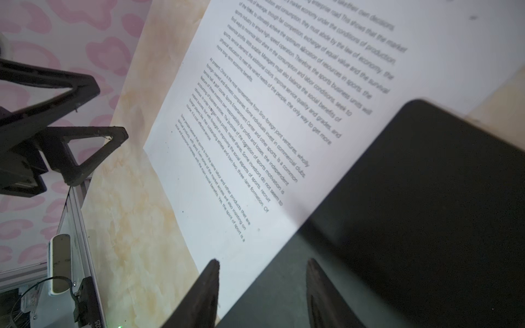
- For a student exercise: find the displacement, in the gripper frame, from the fingertips to the files located at (256,113).
- About 0.2 centimeters left, 5.5 centimeters up and 8.7 centimeters forward.
